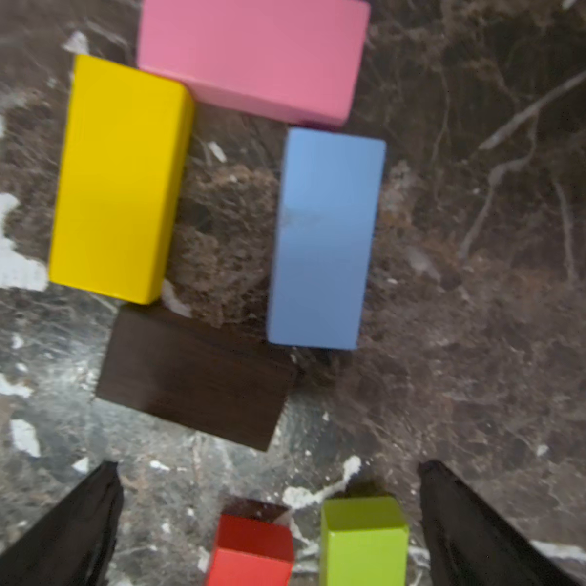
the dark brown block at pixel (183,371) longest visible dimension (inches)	2
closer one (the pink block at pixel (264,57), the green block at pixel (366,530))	pink block
